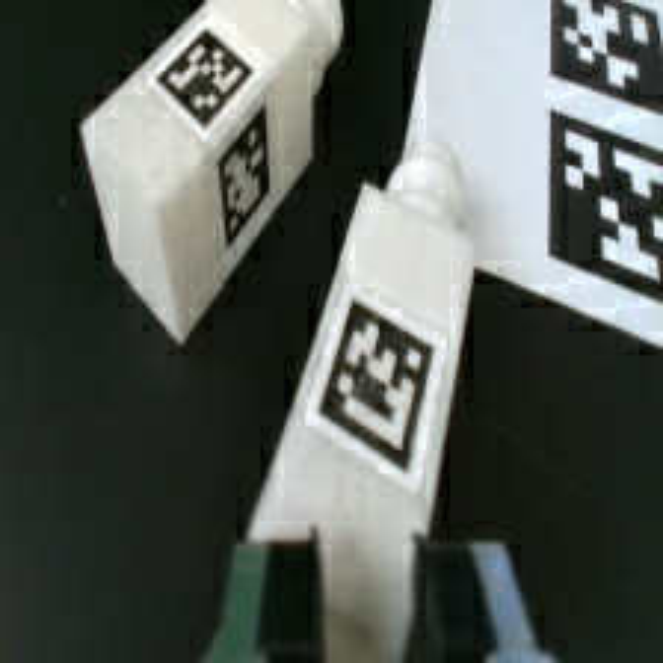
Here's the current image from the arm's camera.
From the viewpoint of this photo, the point at 634,554 is 120 mm away.
Out of the point at 238,285 and the point at 28,623, the one further from the camera is the point at 238,285.
The point at 39,365 is at a depth of 133 mm.
From the look of it, the point at 557,599 is 115 mm from the camera.
The range from the camera to the point at 368,377 is 103 mm.
In this image, the depth of the point at 137,427 is roughly 128 mm.
